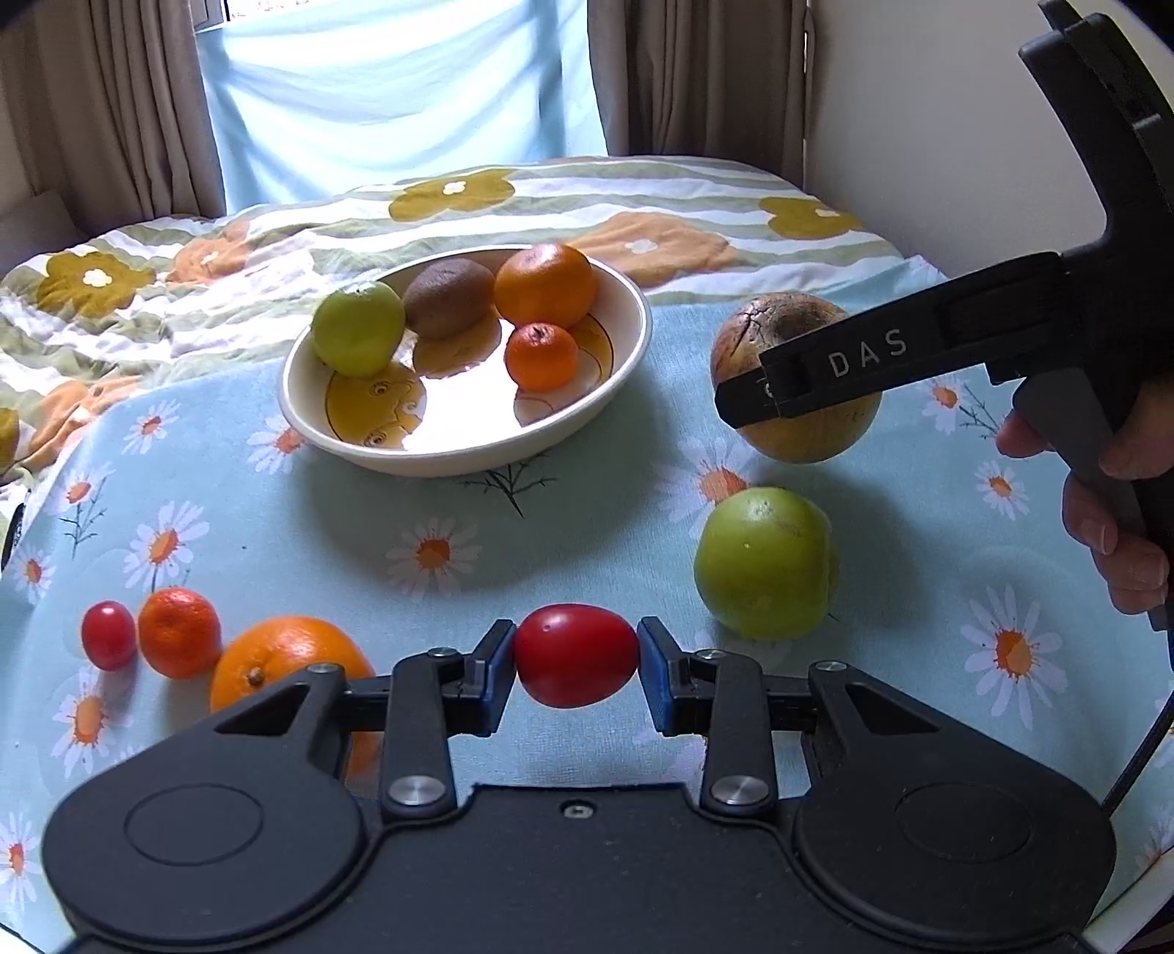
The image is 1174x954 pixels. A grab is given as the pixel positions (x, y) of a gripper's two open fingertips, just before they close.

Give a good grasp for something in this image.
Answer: [[674, 549], [847, 581]]

